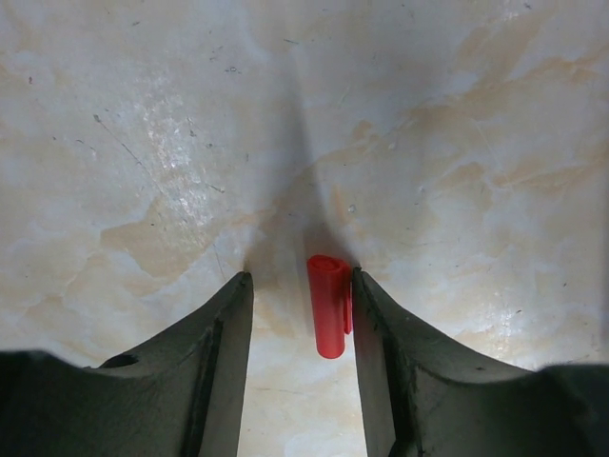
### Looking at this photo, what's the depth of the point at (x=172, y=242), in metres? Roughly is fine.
Approximately 0.15 metres.

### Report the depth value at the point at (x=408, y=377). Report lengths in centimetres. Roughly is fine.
Approximately 7 centimetres.

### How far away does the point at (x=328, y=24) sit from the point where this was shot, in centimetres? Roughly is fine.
Approximately 11 centimetres.

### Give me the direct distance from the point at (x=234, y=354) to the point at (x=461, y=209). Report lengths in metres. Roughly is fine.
Approximately 0.09 metres.

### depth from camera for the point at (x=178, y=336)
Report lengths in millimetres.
Approximately 89 millimetres.

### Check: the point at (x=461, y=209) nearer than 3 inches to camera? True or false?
False.

